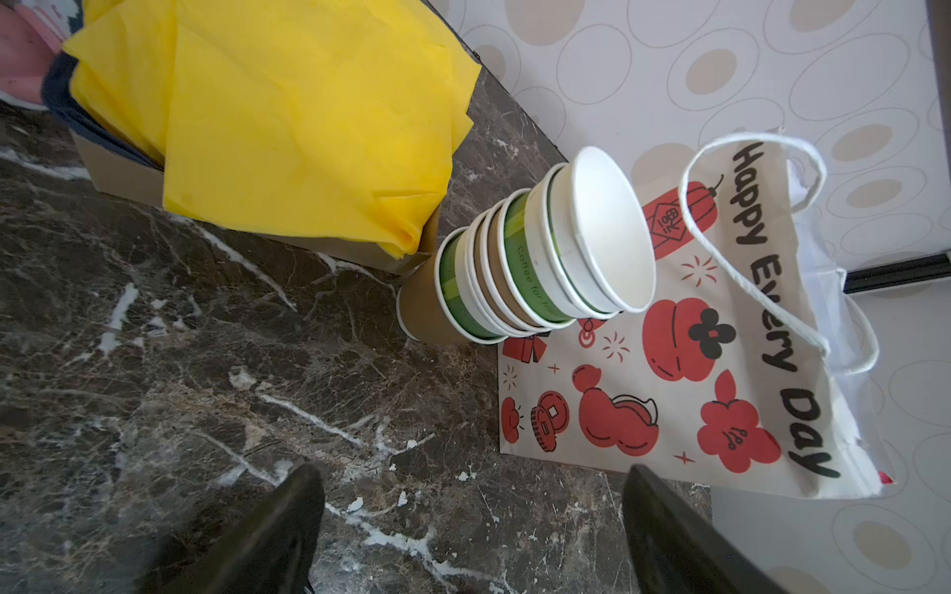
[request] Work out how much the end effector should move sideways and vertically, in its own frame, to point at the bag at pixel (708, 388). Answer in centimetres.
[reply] right by 15.6 / down by 6.1
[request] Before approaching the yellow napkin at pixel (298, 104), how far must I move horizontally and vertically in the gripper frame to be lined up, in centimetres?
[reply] left by 12.2 / up by 9.6
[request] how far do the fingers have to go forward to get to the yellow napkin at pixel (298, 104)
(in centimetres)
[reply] 20.7
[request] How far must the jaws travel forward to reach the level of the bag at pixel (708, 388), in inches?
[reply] 4.2
